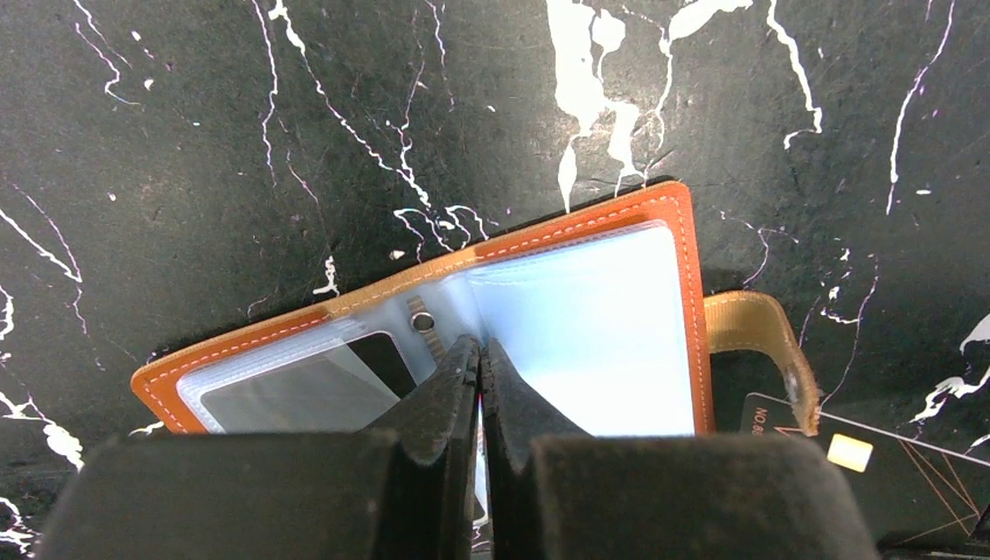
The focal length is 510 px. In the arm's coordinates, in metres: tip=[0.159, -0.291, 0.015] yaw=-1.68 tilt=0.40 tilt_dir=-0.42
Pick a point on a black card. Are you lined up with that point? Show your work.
Black card: pixel (919, 484)
Spot straight below the gripper: (477, 341)
Gap right in the picture: about 0.188 m
Gap up in the picture: about -0.088 m
Picture right, in the arm's axes = (cos(yaw), sin(yaw)) = (cos(-1.68), sin(-1.68)) = (-0.109, -0.994)
Picture up, in the arm's axes = (-sin(yaw), cos(yaw)) = (0.994, -0.109)
Move = gap right * picture right + gap up * picture up = 0.188 * (-0.109, -0.994) + (-0.088) * (0.994, -0.109) = (-0.108, -0.177) m
Target = tip + move = (0.159, -0.291) + (-0.108, -0.177) = (0.051, -0.468) m
Length of the move = sqrt((-0.108)^2 + (-0.177)^2) = 0.207 m
Lined up (within 0.02 m)? 0.207 >= 0.02, so no
